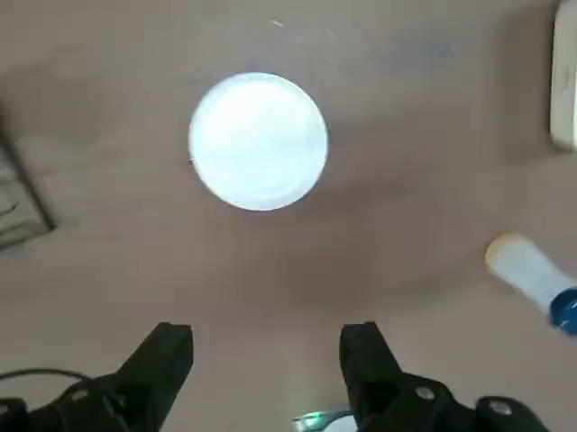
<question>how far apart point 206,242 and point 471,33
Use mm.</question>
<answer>466 mm.</answer>
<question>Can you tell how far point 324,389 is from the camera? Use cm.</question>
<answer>65.1 cm.</answer>
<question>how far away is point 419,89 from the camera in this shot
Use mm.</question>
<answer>464 mm.</answer>
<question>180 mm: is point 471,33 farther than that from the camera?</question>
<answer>Yes.</answer>
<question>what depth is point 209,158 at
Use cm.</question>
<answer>49.1 cm.</answer>
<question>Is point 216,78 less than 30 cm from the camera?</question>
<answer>No.</answer>
